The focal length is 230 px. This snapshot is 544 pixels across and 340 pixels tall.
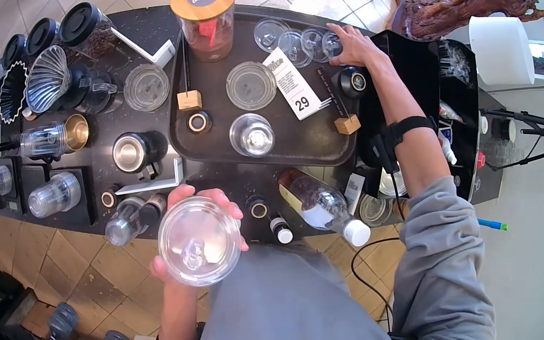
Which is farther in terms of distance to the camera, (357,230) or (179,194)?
(357,230)

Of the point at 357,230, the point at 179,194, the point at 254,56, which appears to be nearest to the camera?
the point at 179,194

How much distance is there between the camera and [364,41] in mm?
395

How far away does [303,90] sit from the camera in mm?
454

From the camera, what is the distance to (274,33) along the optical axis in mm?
466

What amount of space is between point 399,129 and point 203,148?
396mm

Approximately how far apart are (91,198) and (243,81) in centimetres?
48.9

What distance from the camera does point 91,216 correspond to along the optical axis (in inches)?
17.60

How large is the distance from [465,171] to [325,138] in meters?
0.467

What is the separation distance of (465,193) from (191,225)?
770mm

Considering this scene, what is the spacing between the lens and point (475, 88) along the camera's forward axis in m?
0.381

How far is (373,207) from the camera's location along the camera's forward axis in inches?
25.49

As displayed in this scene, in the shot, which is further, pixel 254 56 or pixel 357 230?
pixel 254 56

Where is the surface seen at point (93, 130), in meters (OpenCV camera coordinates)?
(-0.439, -0.097, 0.420)

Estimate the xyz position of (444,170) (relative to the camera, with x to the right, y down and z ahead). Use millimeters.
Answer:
(246, 1, 253)

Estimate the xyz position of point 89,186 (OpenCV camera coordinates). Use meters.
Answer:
(-0.468, 0.044, 0.437)

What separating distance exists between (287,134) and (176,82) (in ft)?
0.945

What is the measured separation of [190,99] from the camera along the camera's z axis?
415 millimetres

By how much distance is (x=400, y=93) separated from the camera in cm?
31.2

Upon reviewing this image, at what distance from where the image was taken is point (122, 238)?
0.362 metres

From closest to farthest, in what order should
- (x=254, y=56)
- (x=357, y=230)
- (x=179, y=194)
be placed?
(x=179, y=194), (x=357, y=230), (x=254, y=56)

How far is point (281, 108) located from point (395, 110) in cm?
26.8
